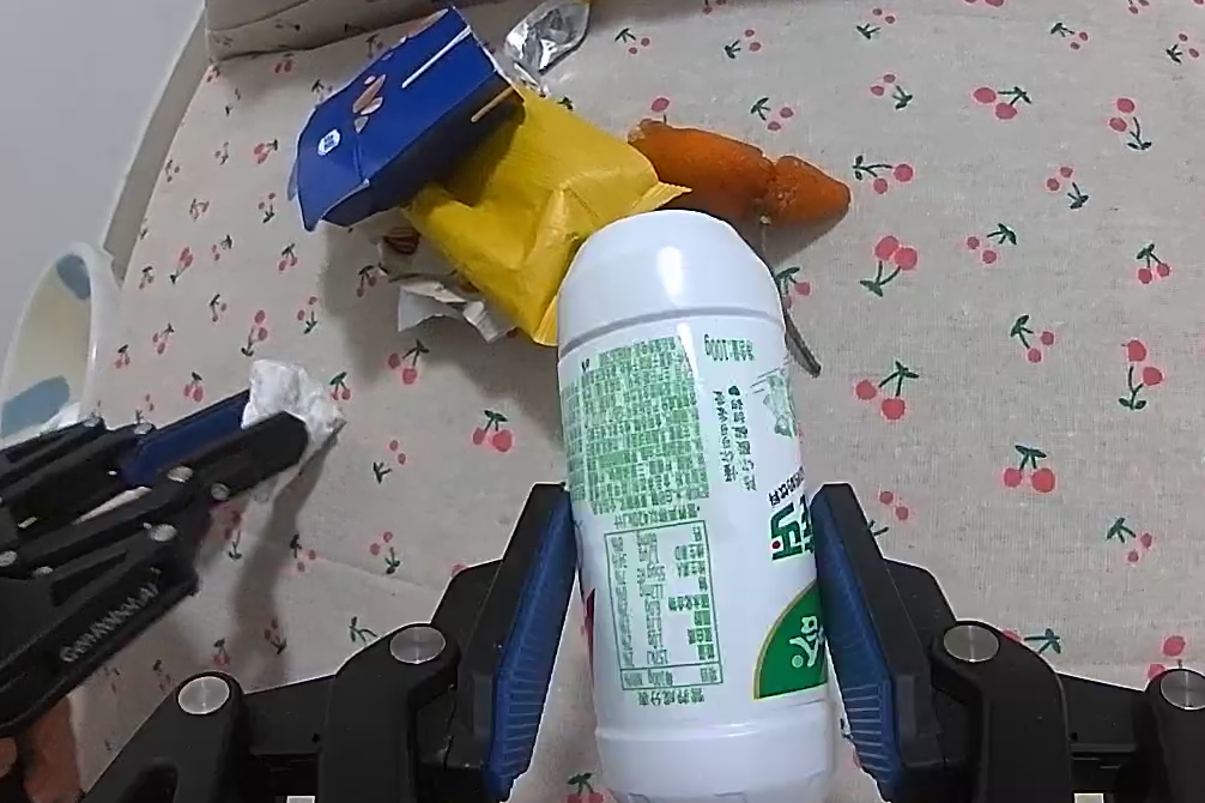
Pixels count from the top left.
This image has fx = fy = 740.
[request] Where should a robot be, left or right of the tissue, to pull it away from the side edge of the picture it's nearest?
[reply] right
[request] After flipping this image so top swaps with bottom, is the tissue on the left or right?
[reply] left
